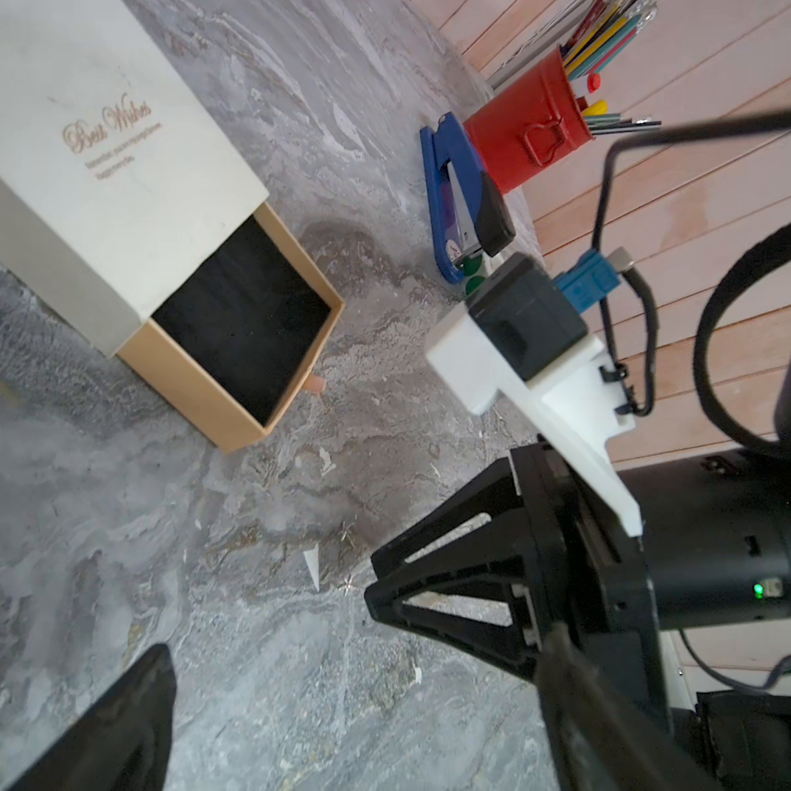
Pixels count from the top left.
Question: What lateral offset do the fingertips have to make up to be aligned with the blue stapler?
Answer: Roughly 9.8 cm to the right.

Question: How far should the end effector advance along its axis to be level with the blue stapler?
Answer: That'd be 33.8 cm.

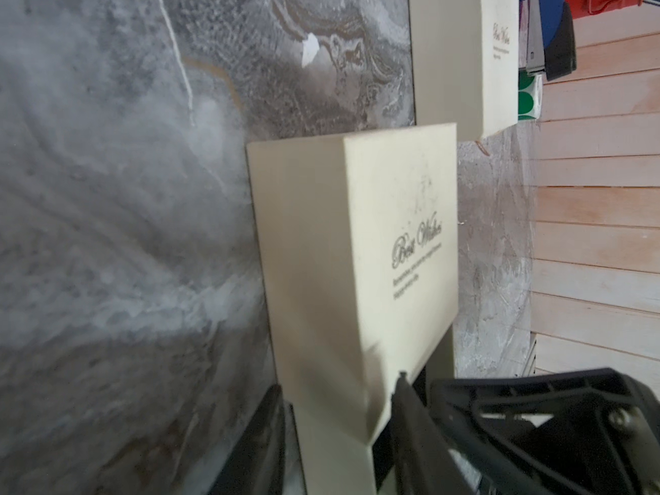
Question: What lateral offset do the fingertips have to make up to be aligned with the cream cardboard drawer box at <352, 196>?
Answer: Roughly 0.3 cm to the right.

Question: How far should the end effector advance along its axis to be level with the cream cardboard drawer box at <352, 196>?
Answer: That'd be 0.9 cm.

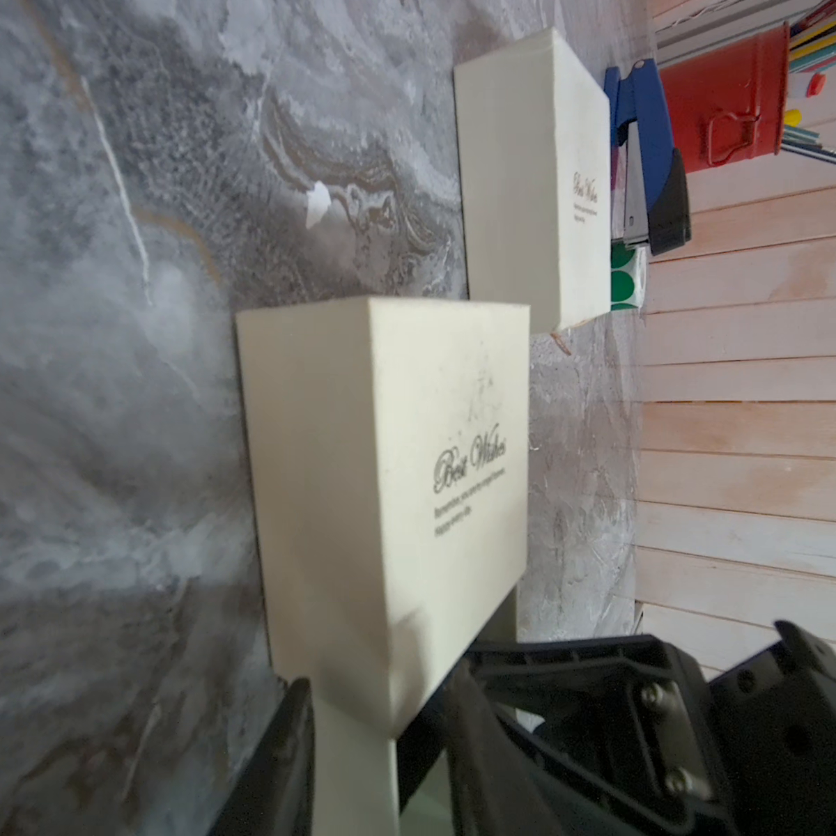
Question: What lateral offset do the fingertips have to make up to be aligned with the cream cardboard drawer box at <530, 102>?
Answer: Roughly 5.0 cm to the right.

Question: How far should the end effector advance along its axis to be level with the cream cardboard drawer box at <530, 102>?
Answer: That'd be 12.3 cm.

